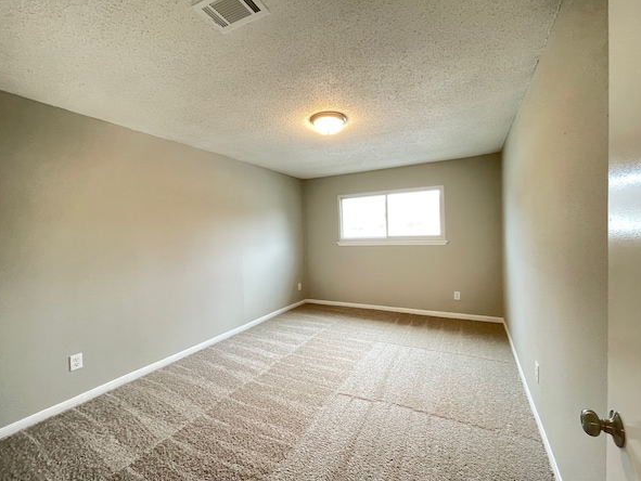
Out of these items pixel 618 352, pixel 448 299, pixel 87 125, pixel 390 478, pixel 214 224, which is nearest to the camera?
pixel 618 352

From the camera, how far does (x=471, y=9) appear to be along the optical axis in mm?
1226

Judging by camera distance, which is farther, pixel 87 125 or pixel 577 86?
pixel 87 125

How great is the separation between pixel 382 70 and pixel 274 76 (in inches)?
26.7

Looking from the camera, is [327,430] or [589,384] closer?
[589,384]

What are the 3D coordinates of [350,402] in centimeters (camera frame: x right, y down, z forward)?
(23, 120, 202)

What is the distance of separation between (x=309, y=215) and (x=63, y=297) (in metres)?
3.45

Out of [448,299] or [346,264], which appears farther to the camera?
[346,264]

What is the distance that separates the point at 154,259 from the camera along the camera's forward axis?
8.68 ft

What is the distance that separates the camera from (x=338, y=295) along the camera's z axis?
469cm

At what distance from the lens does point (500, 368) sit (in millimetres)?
2420

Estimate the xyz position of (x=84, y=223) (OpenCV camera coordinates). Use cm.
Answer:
(-189, -14, 217)

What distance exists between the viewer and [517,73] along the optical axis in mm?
1731

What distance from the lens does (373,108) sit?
86.0 inches

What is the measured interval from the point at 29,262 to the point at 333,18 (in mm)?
2495

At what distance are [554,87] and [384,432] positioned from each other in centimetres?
211

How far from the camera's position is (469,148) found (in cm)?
330

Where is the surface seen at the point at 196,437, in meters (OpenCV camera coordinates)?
(-0.77, 1.23, 1.70)

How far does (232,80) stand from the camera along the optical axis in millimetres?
1755

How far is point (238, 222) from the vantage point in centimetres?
358

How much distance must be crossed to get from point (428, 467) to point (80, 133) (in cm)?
331

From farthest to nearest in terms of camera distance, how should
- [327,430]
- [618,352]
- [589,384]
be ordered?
[327,430] → [589,384] → [618,352]

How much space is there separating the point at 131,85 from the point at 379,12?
1.61 metres
